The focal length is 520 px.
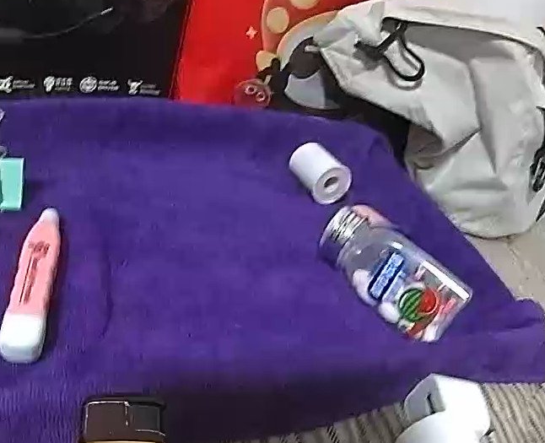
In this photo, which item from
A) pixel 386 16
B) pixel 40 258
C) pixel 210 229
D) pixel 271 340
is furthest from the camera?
pixel 386 16

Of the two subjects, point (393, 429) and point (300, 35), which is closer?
point (393, 429)

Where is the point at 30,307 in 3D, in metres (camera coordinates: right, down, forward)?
(-0.089, 0.030, 0.175)

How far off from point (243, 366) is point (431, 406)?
0.320ft

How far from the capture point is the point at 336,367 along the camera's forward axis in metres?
0.179

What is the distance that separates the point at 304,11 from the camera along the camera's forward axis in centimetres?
37.9

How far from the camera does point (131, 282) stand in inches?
8.72

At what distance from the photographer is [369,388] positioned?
0.195 meters

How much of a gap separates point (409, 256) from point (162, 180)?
0.473 feet

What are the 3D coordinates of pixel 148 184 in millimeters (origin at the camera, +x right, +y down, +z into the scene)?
(-69, -22, 293)

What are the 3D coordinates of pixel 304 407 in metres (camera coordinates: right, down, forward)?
(0.013, 0.066, 0.181)

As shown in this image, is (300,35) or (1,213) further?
(300,35)

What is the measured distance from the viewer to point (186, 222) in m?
0.273

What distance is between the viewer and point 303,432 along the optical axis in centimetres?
19.3

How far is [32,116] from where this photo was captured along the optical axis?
0.275 m

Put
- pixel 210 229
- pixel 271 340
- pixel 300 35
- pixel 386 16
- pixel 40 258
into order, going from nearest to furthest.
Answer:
pixel 40 258, pixel 271 340, pixel 210 229, pixel 386 16, pixel 300 35

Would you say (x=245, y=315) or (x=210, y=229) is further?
(x=210, y=229)

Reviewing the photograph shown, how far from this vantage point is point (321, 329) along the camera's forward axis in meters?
0.241

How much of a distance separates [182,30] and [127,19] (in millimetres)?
43

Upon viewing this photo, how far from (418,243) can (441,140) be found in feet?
0.289

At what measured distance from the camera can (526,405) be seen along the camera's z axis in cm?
26.7

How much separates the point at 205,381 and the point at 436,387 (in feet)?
0.363

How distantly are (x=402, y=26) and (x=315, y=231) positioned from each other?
0.556 ft
